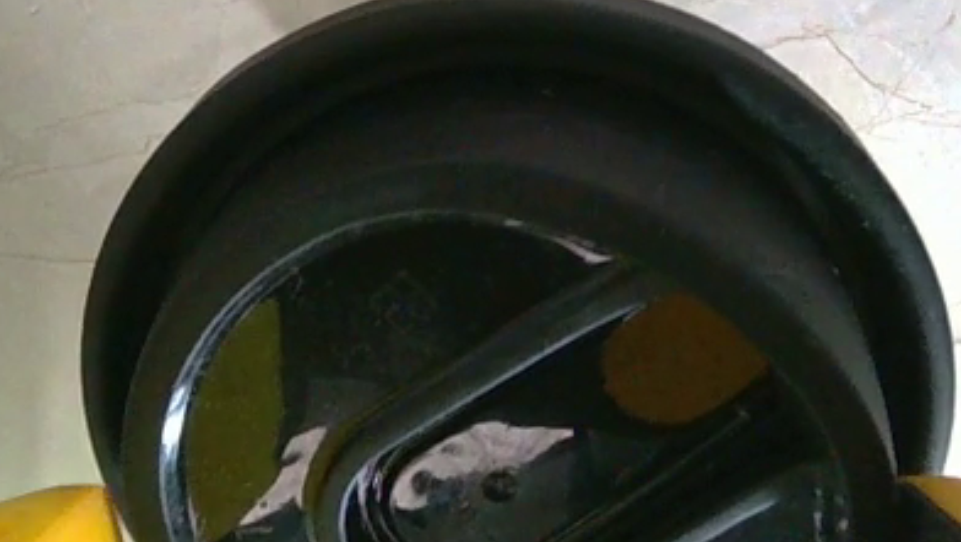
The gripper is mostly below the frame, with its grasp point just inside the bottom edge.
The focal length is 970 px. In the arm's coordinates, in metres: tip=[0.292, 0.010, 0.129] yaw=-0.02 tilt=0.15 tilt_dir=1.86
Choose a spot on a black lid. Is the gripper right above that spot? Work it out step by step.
Black lid: at (520, 354)
Where the gripper would land: (500, 508)
Gap right in the image ≈ 0.002 m
Gap up in the image ≈ 0.020 m
Image right, in the arm's axes = (cos(yaw), sin(yaw)) = (cos(-0.02), sin(-0.02)) = (1.000, -0.020)
Image up, in the arm's axes = (-sin(yaw), cos(yaw)) = (0.020, 1.000)
Move = gap right × image right + gap up × image up = 0.002 × (1.000, -0.020) + 0.020 × (0.020, 1.000) = (0.002, 0.020) m
Target = tip + move = (0.292, 0.010) + (0.002, 0.020) = (0.294, 0.030) m
Length of the move = √(0.002² + 0.020²) = 0.02010 m
Lined up (within 0.02 m)? 0.02010 ≥ 0.02, so no
